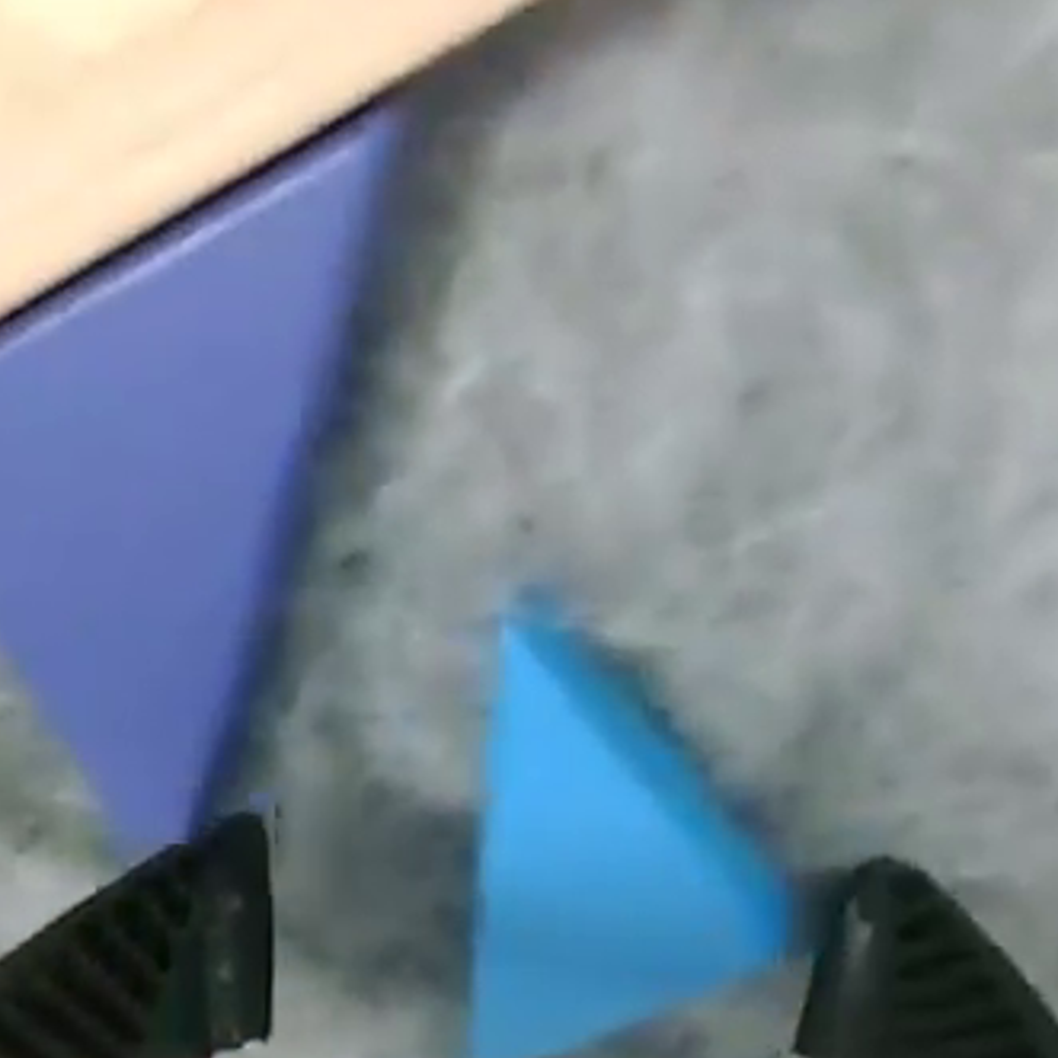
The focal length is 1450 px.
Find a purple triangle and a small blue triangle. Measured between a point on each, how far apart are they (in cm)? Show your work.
Purple triangle: at (155, 484), depth ≈ 11.0 cm
Small blue triangle: at (605, 848), depth ≈ 11.5 cm
Difference in the image plane ≈ 4.5 cm
Depth difference = 11.5 − 11.0 = 0.5 cm
Total distance = √(difference in the image plane² + depth difference²) = √(4.5² + 0.5²) = 4.5 cm
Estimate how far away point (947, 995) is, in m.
0.102
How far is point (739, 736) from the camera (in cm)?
11.6
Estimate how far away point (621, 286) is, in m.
0.101
